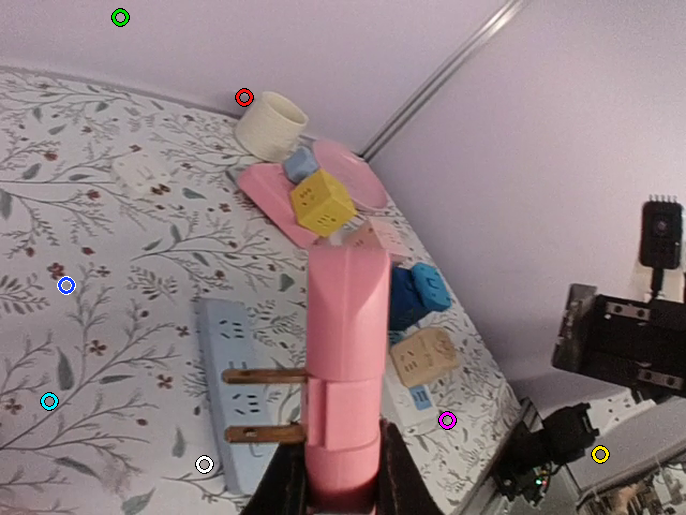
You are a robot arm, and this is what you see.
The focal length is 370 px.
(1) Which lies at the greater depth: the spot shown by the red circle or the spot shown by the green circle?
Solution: spot shown by the red circle
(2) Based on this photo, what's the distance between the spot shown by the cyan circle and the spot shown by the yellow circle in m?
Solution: 0.934
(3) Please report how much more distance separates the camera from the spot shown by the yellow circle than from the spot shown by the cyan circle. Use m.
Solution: 0.388
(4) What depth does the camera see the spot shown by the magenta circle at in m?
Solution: 0.474
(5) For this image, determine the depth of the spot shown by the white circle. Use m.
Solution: 0.242
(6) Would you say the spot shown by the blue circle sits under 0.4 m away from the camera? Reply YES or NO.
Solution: YES
